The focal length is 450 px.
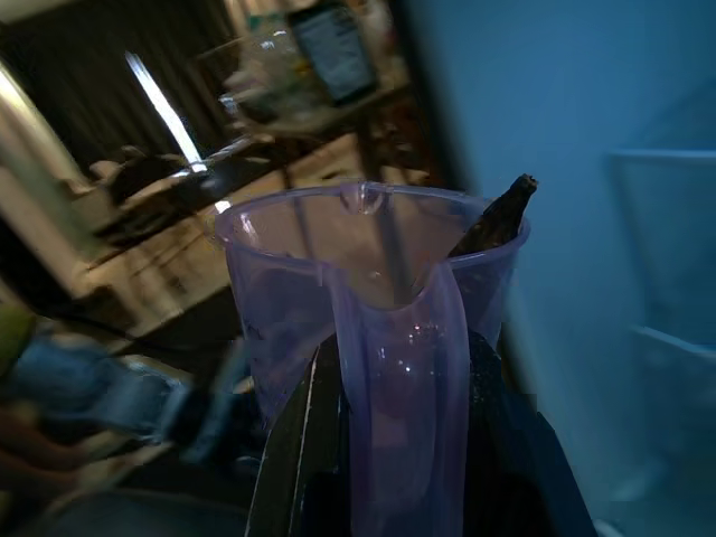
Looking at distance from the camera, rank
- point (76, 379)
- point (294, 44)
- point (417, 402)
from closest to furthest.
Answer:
point (417, 402)
point (76, 379)
point (294, 44)

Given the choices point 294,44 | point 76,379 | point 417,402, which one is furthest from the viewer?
point 294,44

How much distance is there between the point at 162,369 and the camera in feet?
1.281

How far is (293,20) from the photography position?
0.804 meters

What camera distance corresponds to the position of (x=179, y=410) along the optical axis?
37.2 cm

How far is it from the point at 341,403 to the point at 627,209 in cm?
35.4

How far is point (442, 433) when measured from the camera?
0.257 feet

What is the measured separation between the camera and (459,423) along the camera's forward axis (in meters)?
0.074

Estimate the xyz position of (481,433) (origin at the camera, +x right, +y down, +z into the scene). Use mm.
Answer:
(19, 26, 69)

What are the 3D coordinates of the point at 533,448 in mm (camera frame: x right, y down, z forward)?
(26, 27, 67)

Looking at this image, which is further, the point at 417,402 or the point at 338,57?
the point at 338,57

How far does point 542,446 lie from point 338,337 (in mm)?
37

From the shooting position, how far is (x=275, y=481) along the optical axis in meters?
0.065

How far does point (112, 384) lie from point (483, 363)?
38.6cm

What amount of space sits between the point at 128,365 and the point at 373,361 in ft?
1.234

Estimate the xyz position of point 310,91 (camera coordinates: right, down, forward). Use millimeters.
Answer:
(-95, -339, 893)

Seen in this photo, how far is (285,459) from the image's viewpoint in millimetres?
67

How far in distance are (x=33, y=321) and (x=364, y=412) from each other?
1.266 feet

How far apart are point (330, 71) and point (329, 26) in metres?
0.077

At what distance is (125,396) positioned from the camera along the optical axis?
376 mm

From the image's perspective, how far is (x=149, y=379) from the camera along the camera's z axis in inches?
15.02

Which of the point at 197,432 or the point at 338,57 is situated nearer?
the point at 197,432

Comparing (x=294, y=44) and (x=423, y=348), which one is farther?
(x=294, y=44)
